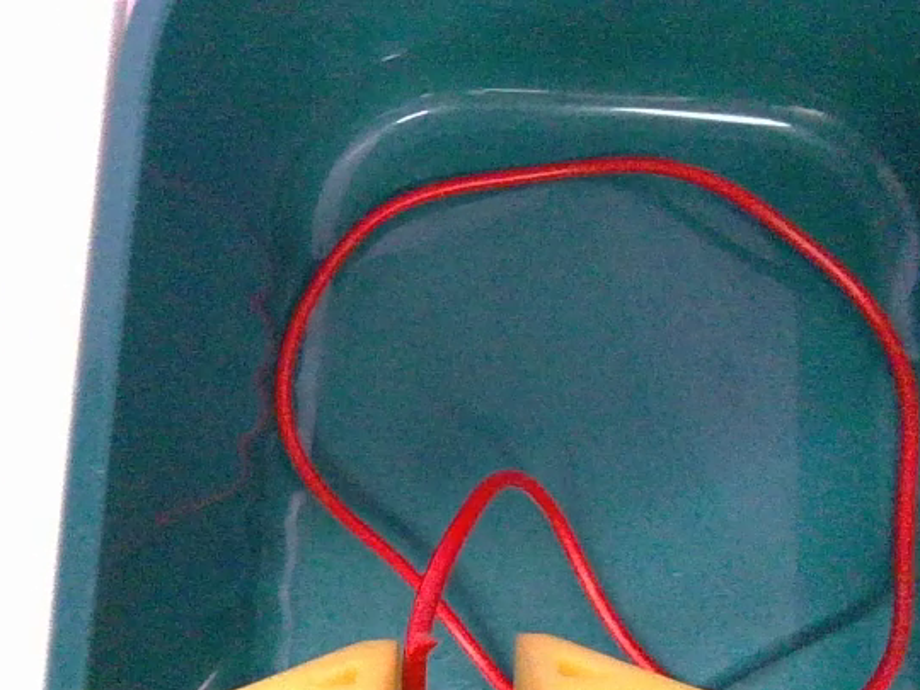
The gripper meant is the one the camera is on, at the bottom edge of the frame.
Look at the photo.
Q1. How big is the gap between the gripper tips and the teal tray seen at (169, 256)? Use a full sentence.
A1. The Euclidean distance from the gripper fingertips to the teal tray seen at (169, 256) is 7.6 centimetres.

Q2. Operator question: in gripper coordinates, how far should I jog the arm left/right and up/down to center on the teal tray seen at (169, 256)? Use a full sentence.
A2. To line the gripper up with the teal tray seen at (169, 256) in its own frame, it should move 4.5 centimetres to the left and 5.1 centimetres up.

